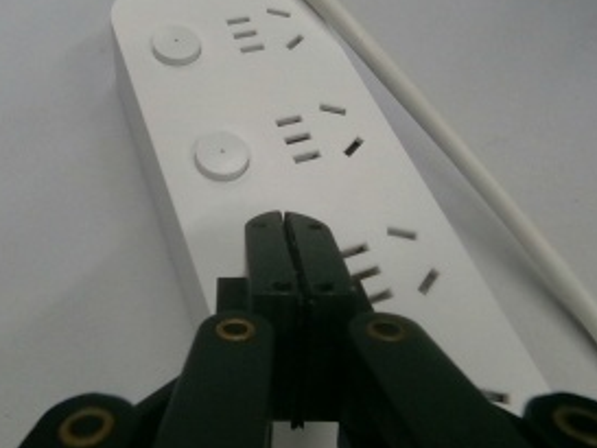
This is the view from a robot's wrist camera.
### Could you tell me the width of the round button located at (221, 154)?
1.4 cm.

